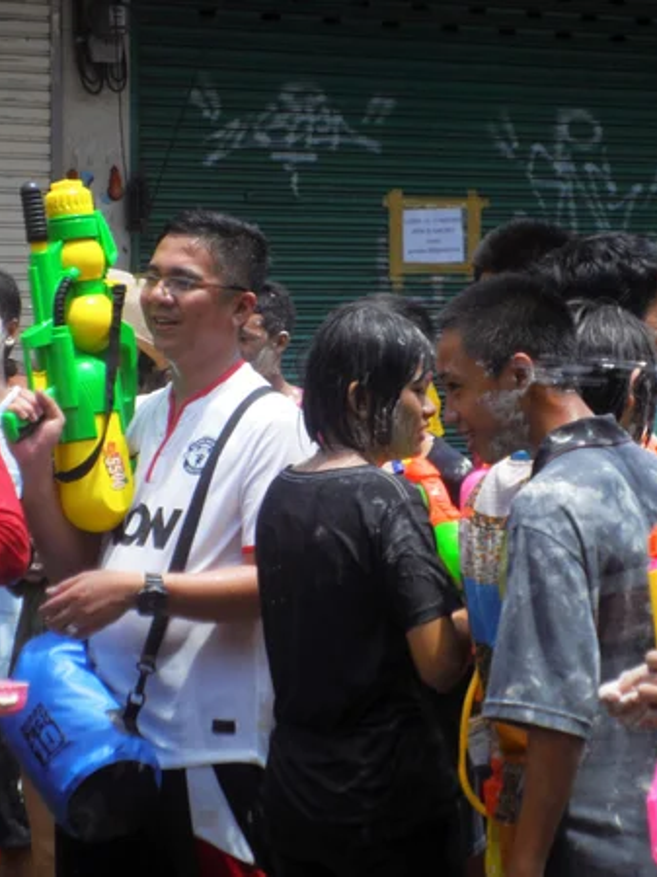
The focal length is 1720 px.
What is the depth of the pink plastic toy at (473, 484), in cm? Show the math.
Endpoints: (486, 465), (460, 508)
Actual size ≈ 13.5 cm
Size in the image = √((486 − 460)² + (508 − 465)²) = 50 px
Depth = focal length × actual size ÷ size in the image = 1720 × 13.5 ÷ 50 = 464.4 cm
